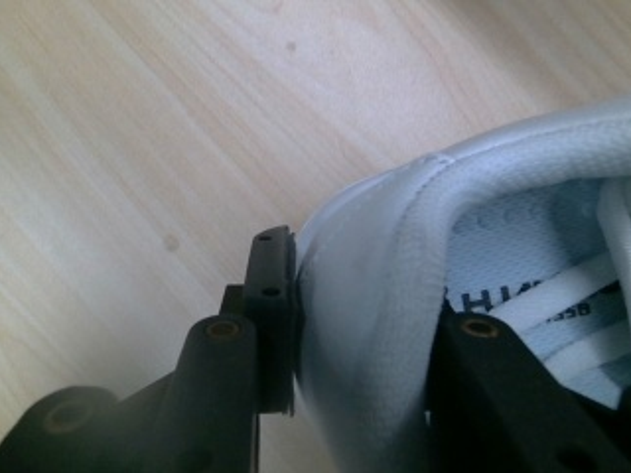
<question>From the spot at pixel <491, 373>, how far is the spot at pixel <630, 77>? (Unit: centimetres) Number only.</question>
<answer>14.1</answer>
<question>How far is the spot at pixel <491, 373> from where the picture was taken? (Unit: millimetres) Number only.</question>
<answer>62</answer>
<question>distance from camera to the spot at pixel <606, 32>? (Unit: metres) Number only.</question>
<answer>0.151</answer>
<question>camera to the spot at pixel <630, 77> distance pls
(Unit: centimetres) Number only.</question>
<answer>15.1</answer>
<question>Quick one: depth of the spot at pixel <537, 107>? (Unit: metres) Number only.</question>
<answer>0.153</answer>
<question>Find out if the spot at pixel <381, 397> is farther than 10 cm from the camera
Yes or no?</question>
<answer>no</answer>
